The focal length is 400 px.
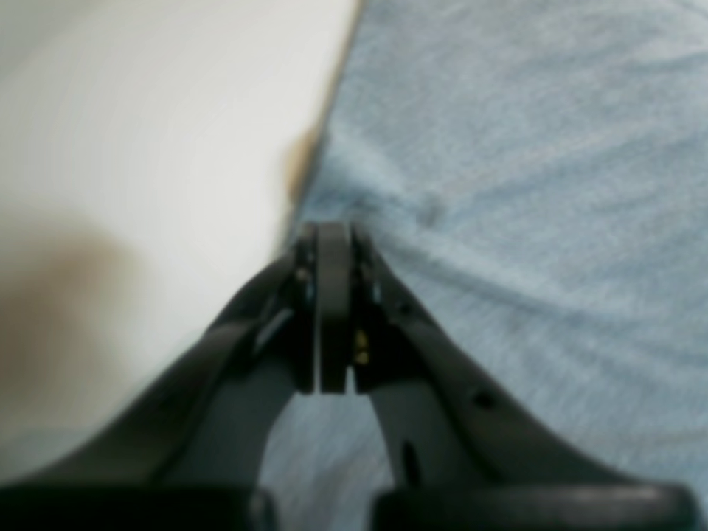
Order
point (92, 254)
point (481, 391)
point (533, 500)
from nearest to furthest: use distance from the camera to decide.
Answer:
point (533, 500)
point (481, 391)
point (92, 254)

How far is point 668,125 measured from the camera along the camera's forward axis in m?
0.27

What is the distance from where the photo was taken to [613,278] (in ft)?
0.81

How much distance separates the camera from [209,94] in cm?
24.2

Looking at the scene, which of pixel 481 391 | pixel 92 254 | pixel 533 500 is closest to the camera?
pixel 533 500

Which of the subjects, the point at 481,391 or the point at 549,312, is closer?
the point at 481,391

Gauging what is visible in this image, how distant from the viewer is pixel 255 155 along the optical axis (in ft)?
0.78

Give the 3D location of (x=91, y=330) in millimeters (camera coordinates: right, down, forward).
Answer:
(-145, 36, 211)

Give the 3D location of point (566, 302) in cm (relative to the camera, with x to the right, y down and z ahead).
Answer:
(12.3, 2.1, 24.1)

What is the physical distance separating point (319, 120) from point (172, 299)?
13.7 centimetres

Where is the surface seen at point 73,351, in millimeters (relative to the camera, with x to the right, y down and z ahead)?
(-153, 47, 208)

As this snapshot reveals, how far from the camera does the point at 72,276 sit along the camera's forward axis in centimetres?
21.6

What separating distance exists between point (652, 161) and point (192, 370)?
30.2cm

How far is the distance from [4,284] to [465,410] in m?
0.26

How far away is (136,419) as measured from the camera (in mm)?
58

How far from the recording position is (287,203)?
23.4cm

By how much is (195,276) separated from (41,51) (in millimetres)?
177

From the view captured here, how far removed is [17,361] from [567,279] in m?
0.31

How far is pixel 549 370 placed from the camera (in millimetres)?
231

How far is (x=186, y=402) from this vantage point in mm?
61

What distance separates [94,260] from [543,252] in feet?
0.86

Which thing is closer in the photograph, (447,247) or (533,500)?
(533,500)

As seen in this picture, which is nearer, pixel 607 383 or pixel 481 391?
pixel 481 391
